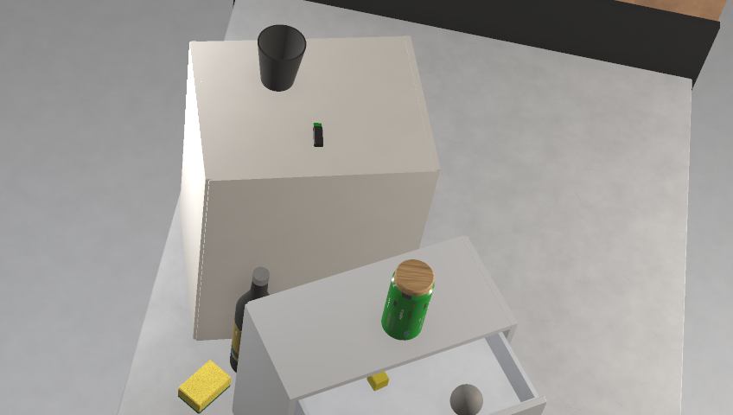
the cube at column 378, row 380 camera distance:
2.68 metres
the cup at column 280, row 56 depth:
2.79 metres
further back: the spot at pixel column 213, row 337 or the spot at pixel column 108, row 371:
the spot at pixel column 108, row 371
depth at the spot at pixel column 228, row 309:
2.97 metres
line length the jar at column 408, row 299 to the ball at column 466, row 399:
0.22 metres
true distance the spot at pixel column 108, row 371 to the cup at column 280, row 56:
1.51 metres
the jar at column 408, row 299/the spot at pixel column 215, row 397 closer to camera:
the jar at column 408, row 299
